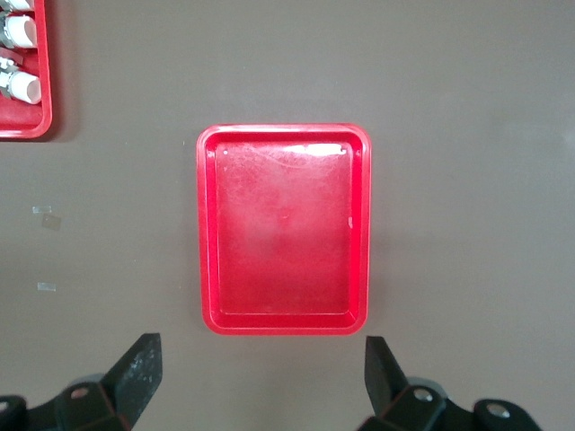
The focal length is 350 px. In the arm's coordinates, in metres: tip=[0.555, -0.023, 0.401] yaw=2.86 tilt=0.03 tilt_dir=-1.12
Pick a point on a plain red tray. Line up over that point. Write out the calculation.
Plain red tray: at (284, 189)
Where the gripper would land: (286, 230)
Error right in the image ≈ -0.002 m
Error up in the image ≈ 0.068 m
Image right, in the arm's axes = (cos(yaw), sin(yaw)) = (cos(2.86), sin(2.86)) = (-0.961, 0.278)
Image up, in the arm's axes = (-sin(yaw), cos(yaw)) = (-0.278, -0.961)
Move = error right · image right + error up · image up = -0.002 · (-0.961, 0.278) + 0.068 · (-0.278, -0.961) = (-0.017, -0.066) m
New position = tip + move = (0.555, -0.023) + (-0.017, -0.066) = (0.538, -0.089) m
Length of the move = √((-0.017)² + (-0.066)²) = 0.068 m
Lined up before the move (within 0.02 m)? 0.068 ≥ 0.02, so no
